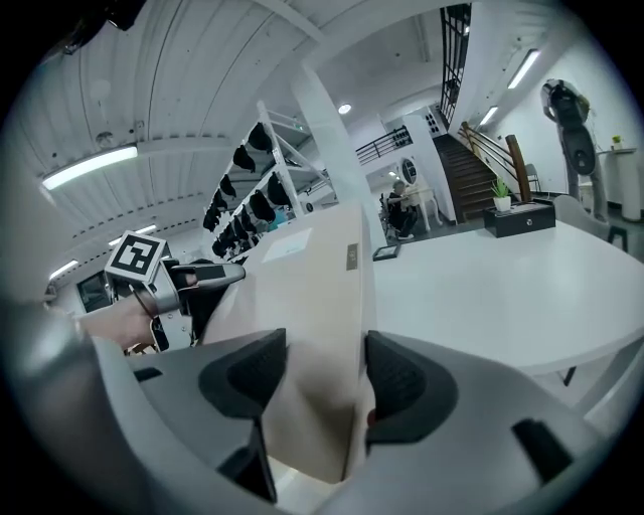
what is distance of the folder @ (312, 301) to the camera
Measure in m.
About 0.118 m.
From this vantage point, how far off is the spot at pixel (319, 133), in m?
Depth: 1.102 m.
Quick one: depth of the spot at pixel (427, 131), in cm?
Around 203.3 cm.
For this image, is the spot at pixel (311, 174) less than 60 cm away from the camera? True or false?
False
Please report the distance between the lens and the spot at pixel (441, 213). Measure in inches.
Close to 118.5 in.
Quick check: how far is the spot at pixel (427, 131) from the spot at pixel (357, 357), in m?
Looks like 3.649 m.
